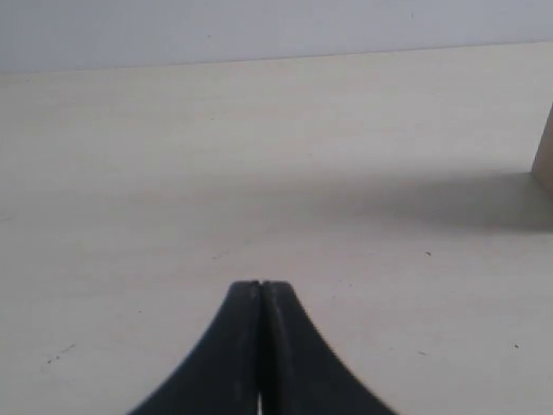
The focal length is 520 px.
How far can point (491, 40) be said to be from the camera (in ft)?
2.20

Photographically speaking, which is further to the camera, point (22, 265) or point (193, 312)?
point (22, 265)

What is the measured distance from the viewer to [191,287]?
0.35 m

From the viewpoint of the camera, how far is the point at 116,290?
35.4 cm

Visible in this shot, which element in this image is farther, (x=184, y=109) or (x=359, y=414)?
(x=184, y=109)

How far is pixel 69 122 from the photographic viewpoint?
0.54 m

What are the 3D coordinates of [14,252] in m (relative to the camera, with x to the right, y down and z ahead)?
(-0.194, 0.033, 0.386)

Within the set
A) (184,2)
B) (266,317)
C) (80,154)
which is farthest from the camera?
(184,2)

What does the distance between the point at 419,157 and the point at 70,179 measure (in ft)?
1.02

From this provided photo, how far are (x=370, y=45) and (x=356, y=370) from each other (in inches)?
18.52

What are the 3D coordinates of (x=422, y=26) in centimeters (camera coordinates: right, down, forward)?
(18.2, -22.6, 65.0)

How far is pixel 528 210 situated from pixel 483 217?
36 mm

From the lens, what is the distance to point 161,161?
47.8cm

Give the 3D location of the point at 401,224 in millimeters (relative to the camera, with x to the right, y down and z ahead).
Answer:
(95, 13, 402)

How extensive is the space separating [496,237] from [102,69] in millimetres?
497

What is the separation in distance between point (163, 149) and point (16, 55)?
0.28 metres

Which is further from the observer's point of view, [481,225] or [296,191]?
[296,191]

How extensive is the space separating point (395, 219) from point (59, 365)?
0.829 ft

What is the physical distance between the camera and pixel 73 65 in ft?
2.10

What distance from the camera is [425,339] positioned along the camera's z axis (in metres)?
0.32

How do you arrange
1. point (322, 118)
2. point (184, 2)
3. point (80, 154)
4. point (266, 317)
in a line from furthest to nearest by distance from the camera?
1. point (184, 2)
2. point (322, 118)
3. point (80, 154)
4. point (266, 317)

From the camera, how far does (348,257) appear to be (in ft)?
1.23

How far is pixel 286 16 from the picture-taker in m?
0.62
